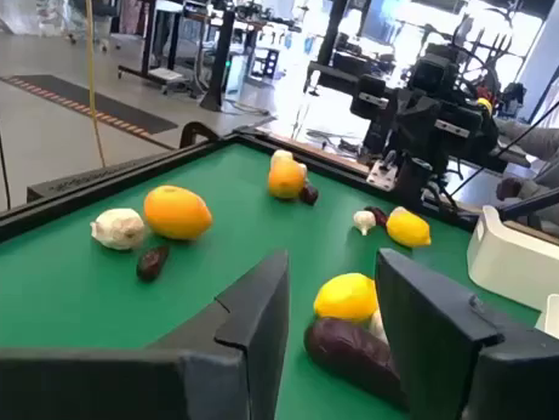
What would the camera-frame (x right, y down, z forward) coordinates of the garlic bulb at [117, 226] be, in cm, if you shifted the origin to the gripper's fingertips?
(-18.8, 0.1, 27.8)
